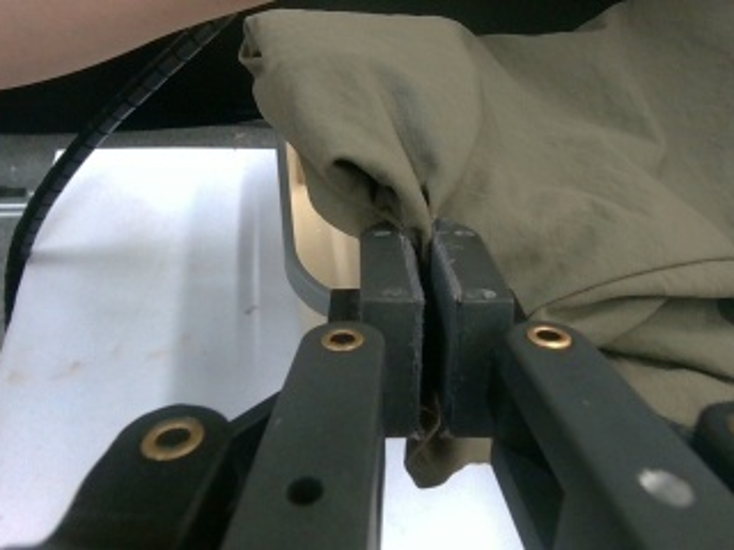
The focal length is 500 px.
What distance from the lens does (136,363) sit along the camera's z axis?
274mm

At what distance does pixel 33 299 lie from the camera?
29.1 cm

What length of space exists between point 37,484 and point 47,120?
1.197 m

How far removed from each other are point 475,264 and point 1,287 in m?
1.247

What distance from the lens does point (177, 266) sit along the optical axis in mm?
316

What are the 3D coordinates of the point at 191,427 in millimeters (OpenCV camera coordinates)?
(-22, 19, 63)

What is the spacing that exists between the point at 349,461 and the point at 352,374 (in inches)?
0.63

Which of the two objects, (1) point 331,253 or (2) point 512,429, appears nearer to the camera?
(2) point 512,429

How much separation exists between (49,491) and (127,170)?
8.77 inches

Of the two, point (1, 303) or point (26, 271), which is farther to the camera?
point (1, 303)

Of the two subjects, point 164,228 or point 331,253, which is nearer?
point 331,253

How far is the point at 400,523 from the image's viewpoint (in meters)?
0.236

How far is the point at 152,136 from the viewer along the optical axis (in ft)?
4.250

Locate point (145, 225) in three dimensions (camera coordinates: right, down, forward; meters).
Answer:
(-0.148, -0.033, 0.335)

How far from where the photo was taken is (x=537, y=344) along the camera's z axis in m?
0.074

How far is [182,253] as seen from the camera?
32.4 centimetres

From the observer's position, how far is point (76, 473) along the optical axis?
23.6 centimetres

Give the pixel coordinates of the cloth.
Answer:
(629, 182)
